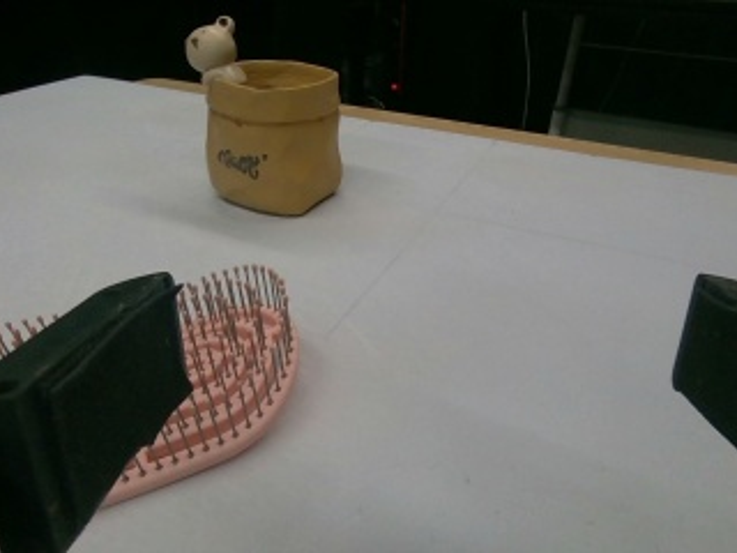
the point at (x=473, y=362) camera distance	202 mm
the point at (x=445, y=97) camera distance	1719 mm
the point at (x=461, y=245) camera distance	280 mm
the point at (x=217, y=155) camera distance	305 mm
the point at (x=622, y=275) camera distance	253 mm
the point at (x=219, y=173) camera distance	310 mm
